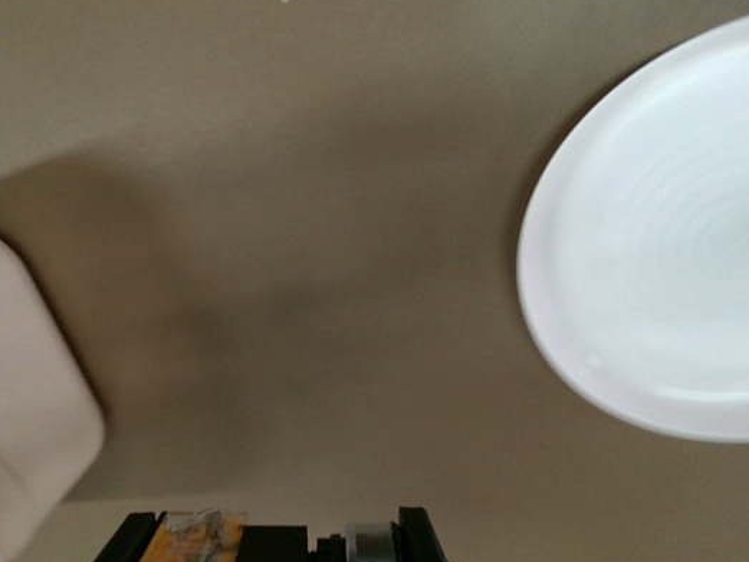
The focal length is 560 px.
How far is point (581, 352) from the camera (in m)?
0.279
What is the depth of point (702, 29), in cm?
21.9
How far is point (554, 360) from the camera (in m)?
0.278
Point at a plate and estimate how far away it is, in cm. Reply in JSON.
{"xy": [643, 253], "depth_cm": 25.7}
